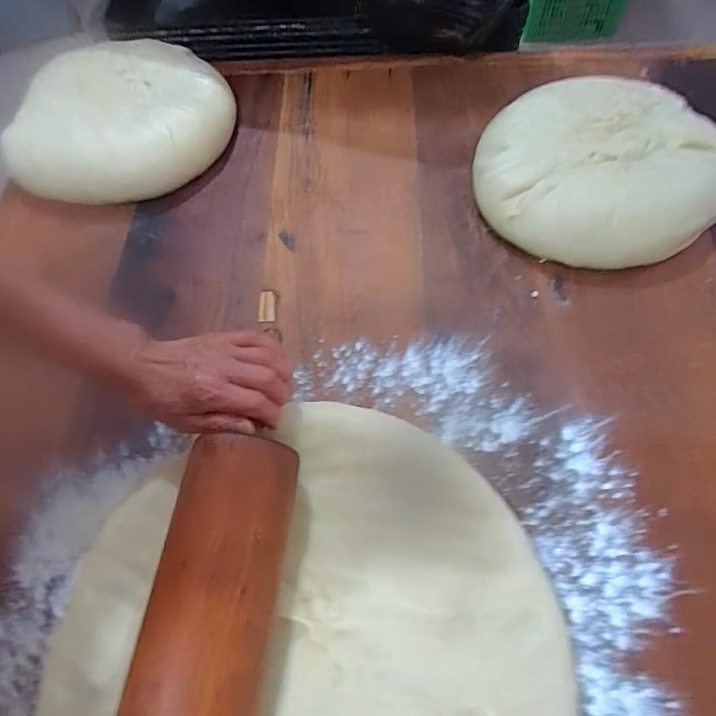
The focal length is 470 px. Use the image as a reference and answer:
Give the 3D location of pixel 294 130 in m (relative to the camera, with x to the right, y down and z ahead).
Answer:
(-0.081, -0.288, 0.600)

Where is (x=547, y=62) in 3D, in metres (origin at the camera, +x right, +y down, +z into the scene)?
(0.252, -0.393, 0.621)

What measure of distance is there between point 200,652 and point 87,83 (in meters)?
0.664

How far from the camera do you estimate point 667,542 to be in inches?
14.13

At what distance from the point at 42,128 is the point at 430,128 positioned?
18.18 inches

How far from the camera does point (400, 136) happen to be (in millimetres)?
582

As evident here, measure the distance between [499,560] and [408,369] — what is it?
0.176 metres

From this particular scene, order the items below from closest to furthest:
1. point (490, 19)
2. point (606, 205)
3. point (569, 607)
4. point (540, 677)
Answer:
point (540, 677), point (569, 607), point (606, 205), point (490, 19)

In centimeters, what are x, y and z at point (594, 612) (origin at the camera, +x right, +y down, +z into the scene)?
(17.3, 18.7, 33.9)

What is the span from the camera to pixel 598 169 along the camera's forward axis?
47.0 centimetres

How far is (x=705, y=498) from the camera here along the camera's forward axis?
1.216ft

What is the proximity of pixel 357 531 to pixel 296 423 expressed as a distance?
0.095m

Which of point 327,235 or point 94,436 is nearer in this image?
point 94,436

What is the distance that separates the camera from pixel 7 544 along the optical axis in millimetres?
387

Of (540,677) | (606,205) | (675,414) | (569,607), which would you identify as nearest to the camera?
(540,677)

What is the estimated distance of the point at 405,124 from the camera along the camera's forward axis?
59.0 cm

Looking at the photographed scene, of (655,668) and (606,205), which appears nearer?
(655,668)

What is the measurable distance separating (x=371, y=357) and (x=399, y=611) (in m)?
0.212

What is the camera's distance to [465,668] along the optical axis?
309 millimetres

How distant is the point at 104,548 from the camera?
359mm

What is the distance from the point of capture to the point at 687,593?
342mm

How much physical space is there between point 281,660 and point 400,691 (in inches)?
3.23
